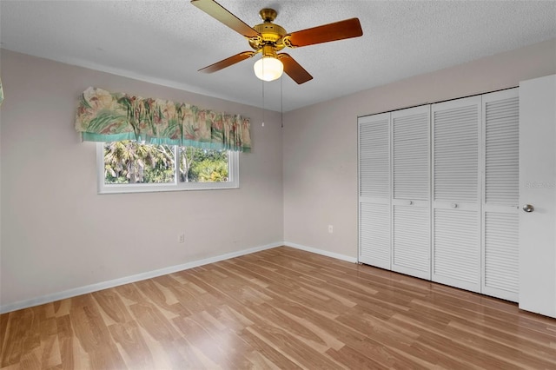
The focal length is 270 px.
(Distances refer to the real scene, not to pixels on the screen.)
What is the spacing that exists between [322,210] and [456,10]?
9.37 ft

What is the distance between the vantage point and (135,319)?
229 cm

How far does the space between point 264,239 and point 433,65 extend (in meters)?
3.32

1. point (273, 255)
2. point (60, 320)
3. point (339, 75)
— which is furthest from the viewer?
point (273, 255)

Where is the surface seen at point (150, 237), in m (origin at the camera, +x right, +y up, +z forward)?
(-1.56, -0.64, 3.25)

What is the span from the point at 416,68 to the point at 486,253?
205 cm

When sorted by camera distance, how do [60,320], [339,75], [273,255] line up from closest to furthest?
[60,320], [339,75], [273,255]

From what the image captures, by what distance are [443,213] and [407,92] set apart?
4.83 ft

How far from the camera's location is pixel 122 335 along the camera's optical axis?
2.05 meters

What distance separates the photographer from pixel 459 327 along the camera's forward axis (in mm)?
2113

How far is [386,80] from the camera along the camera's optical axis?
3.24m

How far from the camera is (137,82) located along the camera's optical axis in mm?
3121

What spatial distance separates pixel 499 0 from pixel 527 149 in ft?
4.19

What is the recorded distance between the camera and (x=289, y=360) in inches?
69.2

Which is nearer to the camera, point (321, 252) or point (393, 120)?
point (393, 120)

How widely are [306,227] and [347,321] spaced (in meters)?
2.24

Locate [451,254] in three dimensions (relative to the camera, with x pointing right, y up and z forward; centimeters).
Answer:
(188, -75, 289)

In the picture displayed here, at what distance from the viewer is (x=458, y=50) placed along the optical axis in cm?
250

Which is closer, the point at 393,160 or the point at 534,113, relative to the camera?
the point at 534,113

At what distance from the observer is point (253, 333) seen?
2.06 m

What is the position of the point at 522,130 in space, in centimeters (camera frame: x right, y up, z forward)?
(216, 48, 235)

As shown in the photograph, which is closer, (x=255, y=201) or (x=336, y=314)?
(x=336, y=314)

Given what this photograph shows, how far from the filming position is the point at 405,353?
1.81 m
